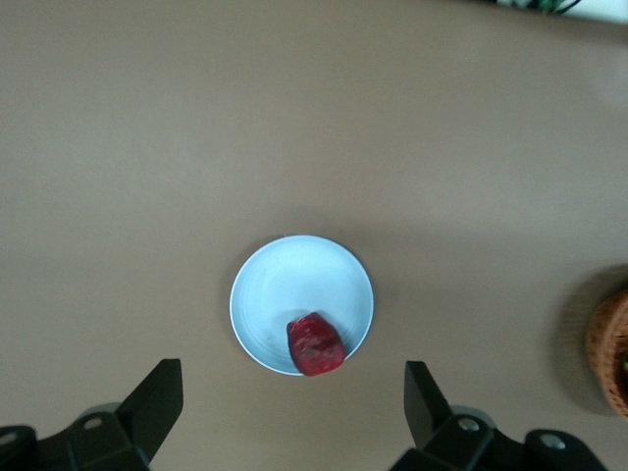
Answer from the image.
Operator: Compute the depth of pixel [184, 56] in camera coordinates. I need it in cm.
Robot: 50.3
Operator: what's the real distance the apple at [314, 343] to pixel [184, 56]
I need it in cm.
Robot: 41.7
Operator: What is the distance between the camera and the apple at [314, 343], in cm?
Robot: 49.2
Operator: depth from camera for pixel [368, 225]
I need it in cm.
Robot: 54.9
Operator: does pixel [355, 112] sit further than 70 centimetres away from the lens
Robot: No.
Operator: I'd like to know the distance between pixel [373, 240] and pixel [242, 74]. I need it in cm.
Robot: 29.3
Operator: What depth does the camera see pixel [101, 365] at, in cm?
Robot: 53.5
